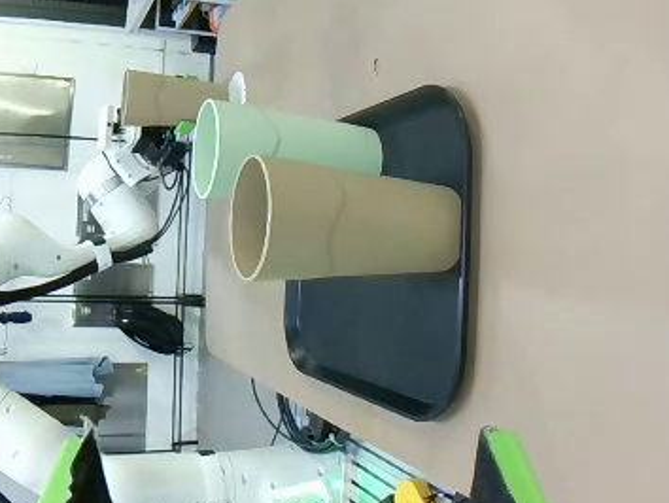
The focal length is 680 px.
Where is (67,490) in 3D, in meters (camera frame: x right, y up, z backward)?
(-0.050, -0.045, -0.117)

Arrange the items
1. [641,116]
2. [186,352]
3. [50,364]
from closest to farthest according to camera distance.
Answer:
[641,116] < [50,364] < [186,352]

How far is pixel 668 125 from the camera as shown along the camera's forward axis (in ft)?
1.106

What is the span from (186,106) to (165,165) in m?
0.155

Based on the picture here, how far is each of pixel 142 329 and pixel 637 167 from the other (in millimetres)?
3872

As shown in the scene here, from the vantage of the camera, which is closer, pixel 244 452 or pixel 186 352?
pixel 244 452

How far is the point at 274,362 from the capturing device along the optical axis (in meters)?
0.850

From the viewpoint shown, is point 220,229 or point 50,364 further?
point 50,364

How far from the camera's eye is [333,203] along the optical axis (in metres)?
0.443

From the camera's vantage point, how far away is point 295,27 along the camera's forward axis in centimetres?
83.5

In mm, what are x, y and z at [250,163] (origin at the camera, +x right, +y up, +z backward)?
(-58, 61, -470)

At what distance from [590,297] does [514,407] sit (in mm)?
98

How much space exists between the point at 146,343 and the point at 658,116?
391.2 cm

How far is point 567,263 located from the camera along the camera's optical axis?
0.407 m

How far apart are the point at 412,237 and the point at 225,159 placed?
16.8cm

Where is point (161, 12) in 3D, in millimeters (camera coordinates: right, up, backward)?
(-982, 1391, -3728)

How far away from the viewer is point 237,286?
1.008m

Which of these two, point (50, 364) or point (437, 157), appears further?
point (50, 364)

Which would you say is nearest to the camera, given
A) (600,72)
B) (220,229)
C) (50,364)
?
(600,72)

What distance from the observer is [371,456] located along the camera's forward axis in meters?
0.895

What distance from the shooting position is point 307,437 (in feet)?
3.287

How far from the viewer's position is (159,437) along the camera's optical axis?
4248 millimetres

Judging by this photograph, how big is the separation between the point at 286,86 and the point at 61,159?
3.564 meters
